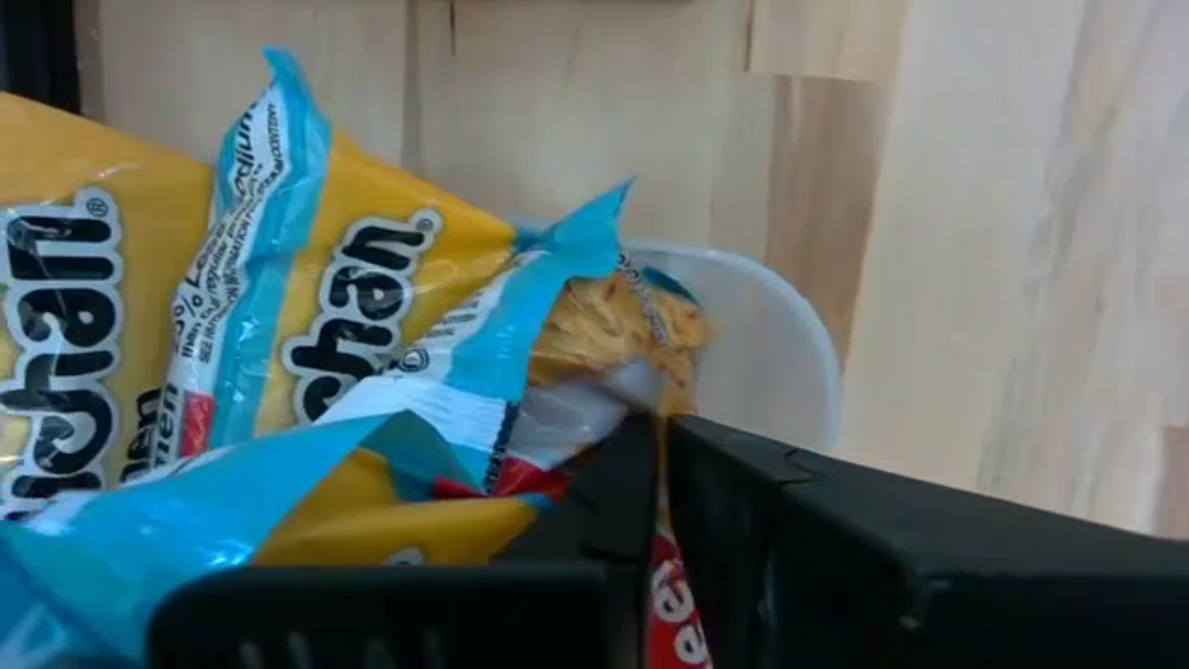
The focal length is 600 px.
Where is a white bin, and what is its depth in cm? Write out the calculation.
Pixel: (770, 389)
Endpoints: (702, 356), (811, 309)
Size in pixels = sqrt((811 - 702)^2 + (356 - 309)^2) = 119 px
Physical size: about 3.3 cm
Distance = focal length * physical size / size in pixels = 600 * 3.3 / 119 = 16.6 cm
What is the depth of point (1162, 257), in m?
0.15
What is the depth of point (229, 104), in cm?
17.0
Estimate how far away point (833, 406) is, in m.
0.17
